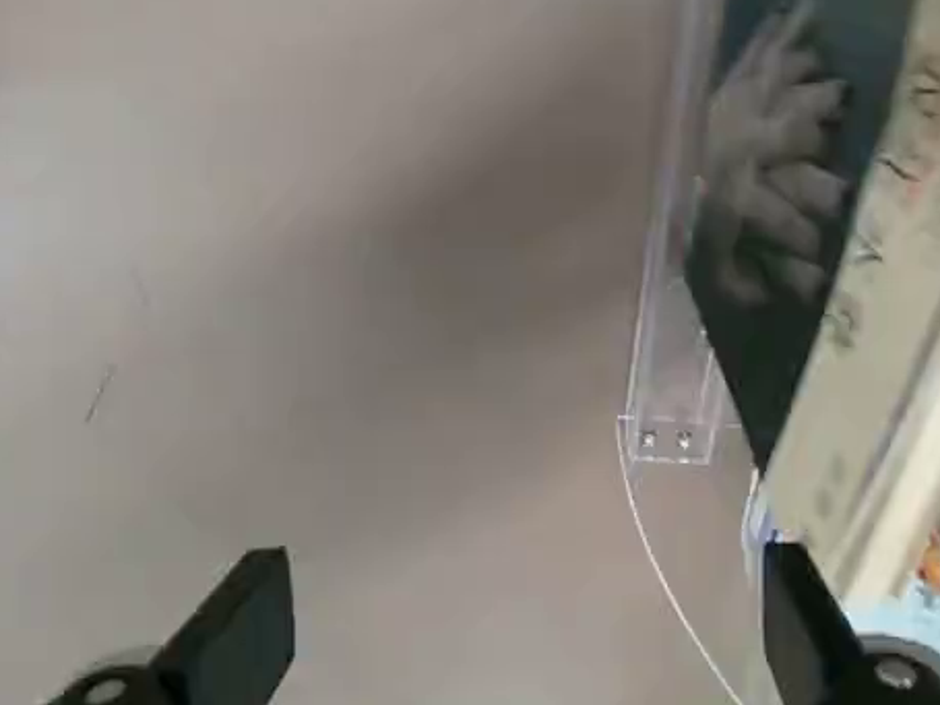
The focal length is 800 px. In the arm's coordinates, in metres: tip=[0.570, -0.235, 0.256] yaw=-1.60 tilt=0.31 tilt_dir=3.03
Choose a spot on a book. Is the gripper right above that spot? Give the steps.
Book: pixel (899, 108)
Where the gripper would land: (575, 168)
Offset right in the image ≈ 0.088 m
Offset up in the image ≈ 0.068 m
Image right, in the arm's axes = (cos(yaw), sin(yaw)) = (cos(-1.60), sin(-1.60)) = (-0.029, -1.000)
Image up, in the arm's axes = (-sin(yaw), cos(yaw)) = (1.000, -0.029)
Move = offset right · image right + offset up · image up = 0.088 · (-0.029, -1.000) + 0.068 · (1.000, -0.029) = (0.065, -0.090) m
New position = tip + move = (0.570, -0.235) + (0.065, -0.090) = (0.635, -0.325) m
Distance to move = √(0.065² + (-0.090)²) = 0.111 m
Lined up (within 0.02 m)? 0.111 ≥ 0.02, so no
